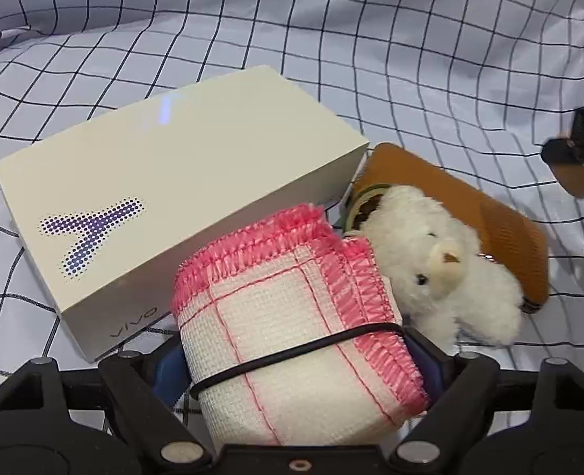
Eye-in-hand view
checking depth order, the surface at (25, 263) or the surface at (41, 271) nearer the camera?
the surface at (41, 271)
Distance from camera to the surface at (394, 393): does it exceed 6 in?
no
Next, the distance between the surface at (568, 167) and the surface at (433, 353).
7.3 in
Is the surface at (50, 204) set back farther from the camera than the surface at (55, 371)?
yes
What distance separates the surface at (568, 167) from the camera?
8.2 in
